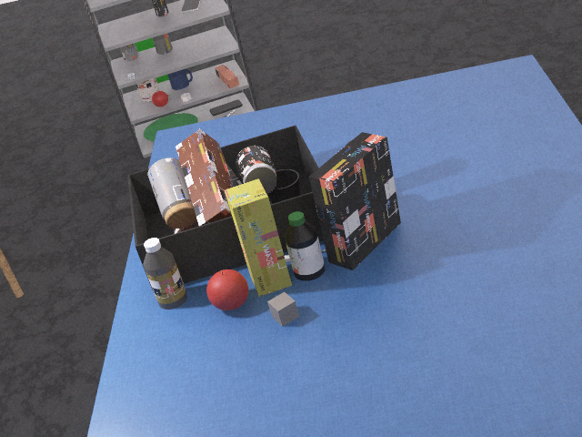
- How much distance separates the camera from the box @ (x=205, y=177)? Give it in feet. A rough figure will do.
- about 5ft
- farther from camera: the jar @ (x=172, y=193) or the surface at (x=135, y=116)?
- the surface at (x=135, y=116)
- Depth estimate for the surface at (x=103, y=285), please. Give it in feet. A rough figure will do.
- about 9ft
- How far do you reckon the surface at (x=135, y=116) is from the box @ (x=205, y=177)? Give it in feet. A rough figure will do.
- about 6ft
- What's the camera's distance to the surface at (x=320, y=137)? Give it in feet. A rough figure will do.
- about 7ft
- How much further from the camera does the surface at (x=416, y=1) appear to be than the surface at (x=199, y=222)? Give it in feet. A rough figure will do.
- about 9ft
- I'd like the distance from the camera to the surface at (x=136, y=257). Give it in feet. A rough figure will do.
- about 6ft
